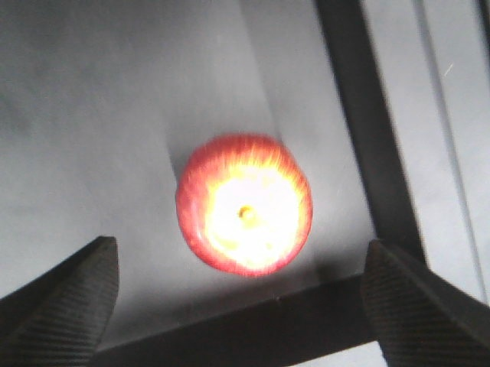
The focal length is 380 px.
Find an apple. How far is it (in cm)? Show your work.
Pixel: (243, 194)
Edge pixels: (244, 134), (244, 275)
Apparent size = 275 - 134 = 141 px
Physical size ≈ 7.4 cm
Distance = focal length * physical size / apparent size = 380 * 7.4 / 141 = 19.9 cm
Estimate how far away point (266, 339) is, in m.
0.237
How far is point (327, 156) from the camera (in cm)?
25.4
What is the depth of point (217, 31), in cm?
23.8
